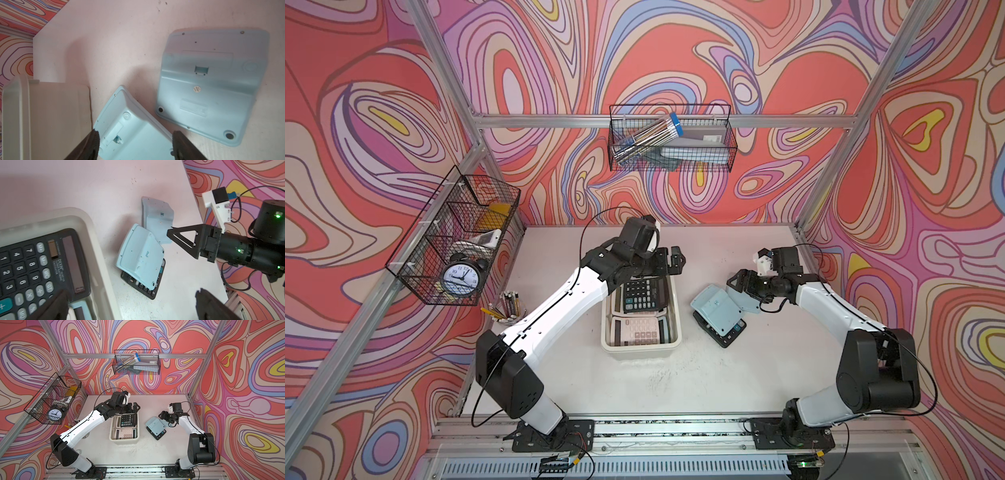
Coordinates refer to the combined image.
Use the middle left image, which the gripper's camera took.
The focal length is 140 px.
remaining end effector advance to the black calculator at pixel column 20, row 275 ... 0.09 m.
the storage box at pixel column 62, row 216 alignment move from the tool axis ... Left by 0.10 m / up by 0.01 m.
the black calculator at pixel column 20, row 275 sideways distance from gripper ... Left by 0.18 m.
